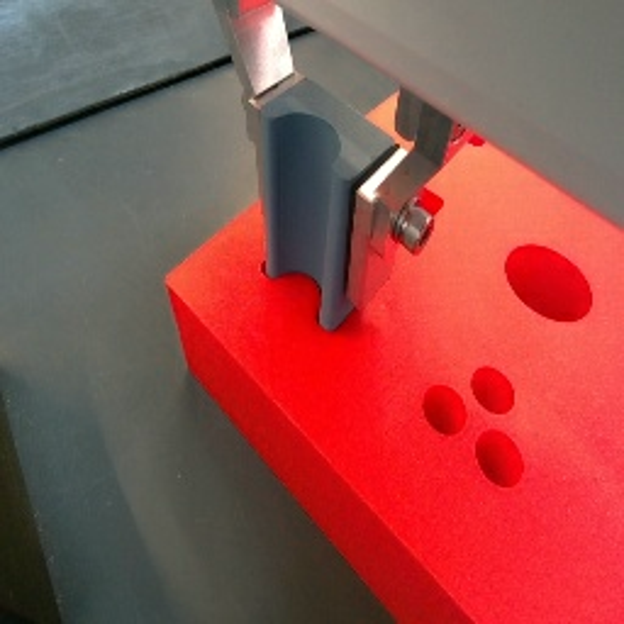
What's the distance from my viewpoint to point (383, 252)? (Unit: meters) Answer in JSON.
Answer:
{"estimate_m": 0.117}
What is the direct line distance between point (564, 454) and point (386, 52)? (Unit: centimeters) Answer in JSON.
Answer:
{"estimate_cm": 11.5}
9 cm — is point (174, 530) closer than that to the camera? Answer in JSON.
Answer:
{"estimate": false}
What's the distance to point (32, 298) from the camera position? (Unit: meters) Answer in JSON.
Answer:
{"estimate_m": 0.219}
